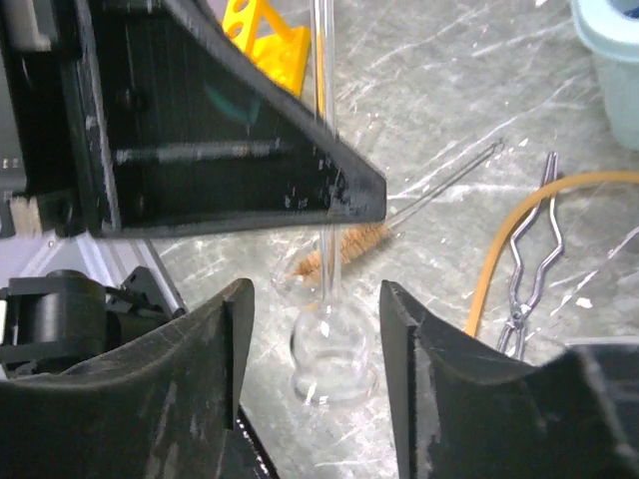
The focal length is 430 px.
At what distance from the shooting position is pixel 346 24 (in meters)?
0.465

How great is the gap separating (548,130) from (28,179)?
1.091ft

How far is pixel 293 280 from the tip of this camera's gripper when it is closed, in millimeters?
250

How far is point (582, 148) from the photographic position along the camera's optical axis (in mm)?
305

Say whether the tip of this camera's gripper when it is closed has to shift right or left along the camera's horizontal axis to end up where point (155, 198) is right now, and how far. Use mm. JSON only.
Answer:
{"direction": "left", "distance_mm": 47}

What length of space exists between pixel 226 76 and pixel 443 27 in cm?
34.8

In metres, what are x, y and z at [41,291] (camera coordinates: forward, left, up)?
(0.334, 0.211, -0.040)

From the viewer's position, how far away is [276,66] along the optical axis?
1.573 ft

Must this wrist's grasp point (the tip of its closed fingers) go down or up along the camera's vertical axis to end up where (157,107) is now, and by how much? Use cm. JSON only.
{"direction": "up", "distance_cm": 5.5}

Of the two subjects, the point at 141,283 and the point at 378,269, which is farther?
the point at 141,283

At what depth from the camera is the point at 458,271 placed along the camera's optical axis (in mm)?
323

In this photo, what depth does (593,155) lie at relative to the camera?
0.300m

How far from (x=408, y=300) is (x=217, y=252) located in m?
0.362

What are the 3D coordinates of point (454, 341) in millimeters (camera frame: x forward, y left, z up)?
(88, -28, -21)

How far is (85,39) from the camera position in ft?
0.359

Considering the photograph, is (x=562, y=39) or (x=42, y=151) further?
(x=562, y=39)

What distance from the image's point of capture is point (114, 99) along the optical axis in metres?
0.116

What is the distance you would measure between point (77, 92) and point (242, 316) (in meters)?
0.075

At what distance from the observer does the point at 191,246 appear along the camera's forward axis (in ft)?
1.577

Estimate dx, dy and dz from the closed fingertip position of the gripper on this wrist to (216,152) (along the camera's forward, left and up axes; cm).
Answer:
(-2.3, 2.9, 4.3)

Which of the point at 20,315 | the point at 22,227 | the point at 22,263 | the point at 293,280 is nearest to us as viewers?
the point at 22,227

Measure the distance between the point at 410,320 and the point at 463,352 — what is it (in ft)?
0.069

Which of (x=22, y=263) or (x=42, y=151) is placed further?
(x=22, y=263)

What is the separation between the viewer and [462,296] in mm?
316

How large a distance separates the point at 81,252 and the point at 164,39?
53.9cm

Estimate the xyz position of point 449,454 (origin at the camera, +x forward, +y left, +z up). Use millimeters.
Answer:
(61, -19, -31)

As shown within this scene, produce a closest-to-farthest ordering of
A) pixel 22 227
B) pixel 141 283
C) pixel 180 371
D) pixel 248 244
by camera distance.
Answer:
pixel 180 371
pixel 22 227
pixel 248 244
pixel 141 283
